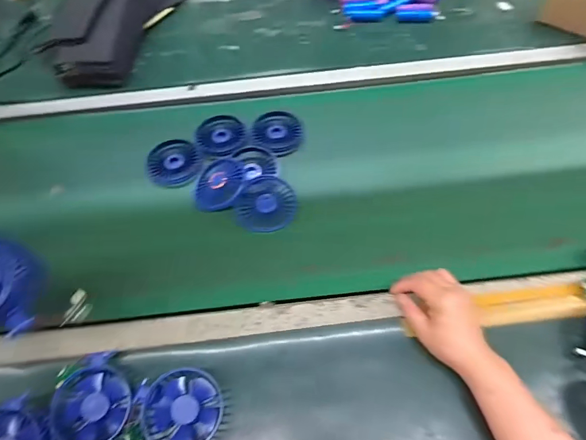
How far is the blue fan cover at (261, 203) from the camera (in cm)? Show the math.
Endpoints: (234, 205), (297, 204)
Real span ≈ 9.6 cm
Apparent span = √((297 − 234)² + (205 − 204)²) = 63 px
Focal length ≈ 390 px
Distance = focal length × real span ÷ apparent span = 390 × 9.6 ÷ 63 = 59.4 cm
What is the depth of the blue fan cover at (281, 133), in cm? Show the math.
Endpoints: (251, 133), (304, 133)
Real span ≈ 8.9 cm
Apparent span = 304 − 251 = 53 px
Distance = focal length × real span ÷ apparent span = 390 × 8.9 ÷ 53 = 65.5 cm
